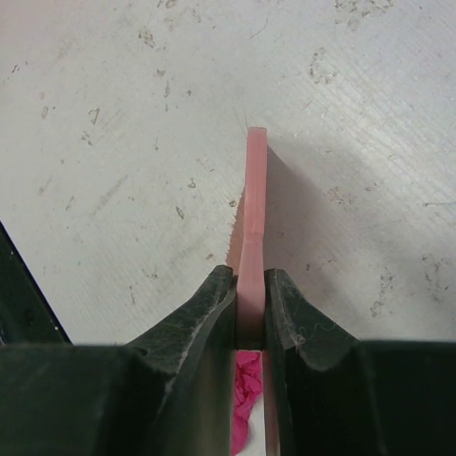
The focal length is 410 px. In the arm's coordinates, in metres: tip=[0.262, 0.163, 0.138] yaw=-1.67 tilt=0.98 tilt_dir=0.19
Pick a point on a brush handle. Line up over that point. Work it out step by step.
Brush handle: at (256, 218)
Where the gripper would land: (330, 263)
Offset right in the picture ≈ -0.009 m
Offset up in the picture ≈ 0.023 m
Picture right, in the arm's axes = (cos(yaw), sin(yaw)) = (cos(-1.67), sin(-1.67)) = (-0.099, -0.995)
Picture up, in the arm's axes = (-sin(yaw), cos(yaw)) = (0.995, -0.099)
Move = offset right × picture right + offset up × picture up = -0.009 × (-0.099, -0.995) + 0.023 × (0.995, -0.099) = (0.024, 0.007) m
Goal = tip + move = (0.262, 0.163) + (0.024, 0.007) = (0.286, 0.170) m
Distance to move = √(0.024² + 0.007²) = 0.025 m
Lined up to begin with (within 0.02 m)? 0.025 ≥ 0.02, so no
